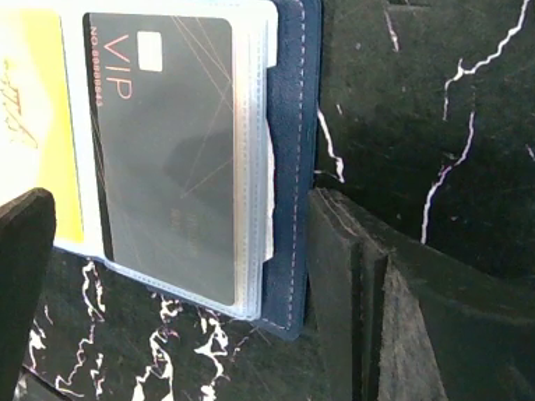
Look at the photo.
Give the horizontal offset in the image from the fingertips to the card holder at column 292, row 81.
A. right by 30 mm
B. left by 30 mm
A. right by 30 mm
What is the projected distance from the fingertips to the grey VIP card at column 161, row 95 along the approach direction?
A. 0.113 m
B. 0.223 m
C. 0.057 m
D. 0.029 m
D. 0.029 m
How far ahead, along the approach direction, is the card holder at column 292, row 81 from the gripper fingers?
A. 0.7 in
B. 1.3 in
A. 0.7 in
